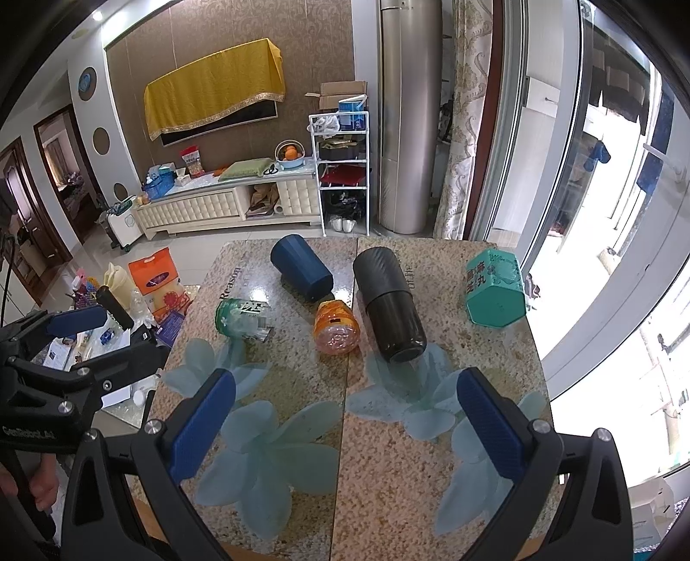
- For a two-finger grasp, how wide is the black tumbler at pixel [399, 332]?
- Roughly 6.9 centimeters.
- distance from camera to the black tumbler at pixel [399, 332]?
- It's roughly 34.2 centimeters from the lens.
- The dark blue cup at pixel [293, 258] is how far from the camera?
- Approximately 44.4 centimeters.
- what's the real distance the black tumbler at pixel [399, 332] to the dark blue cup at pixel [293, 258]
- It comes to 22.0 centimeters.
